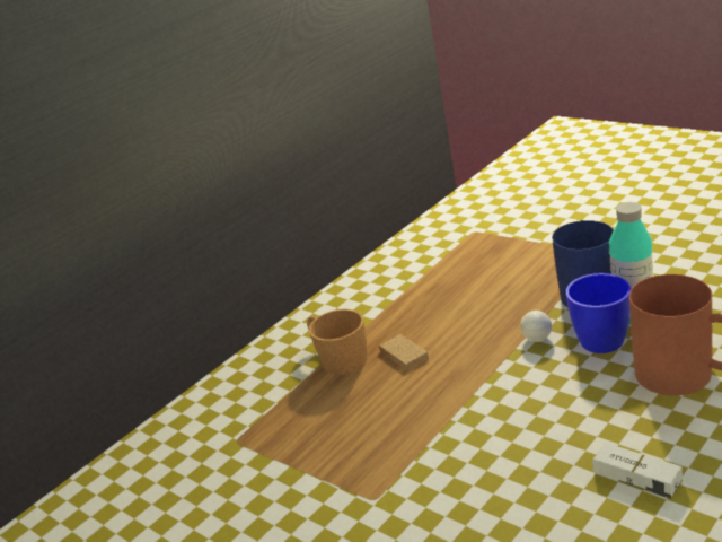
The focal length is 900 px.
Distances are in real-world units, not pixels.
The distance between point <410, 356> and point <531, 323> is 6.3 inches.
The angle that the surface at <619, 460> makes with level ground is 1°.
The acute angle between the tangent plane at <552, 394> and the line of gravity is 90°.
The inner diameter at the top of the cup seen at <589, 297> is 2.8 inches.
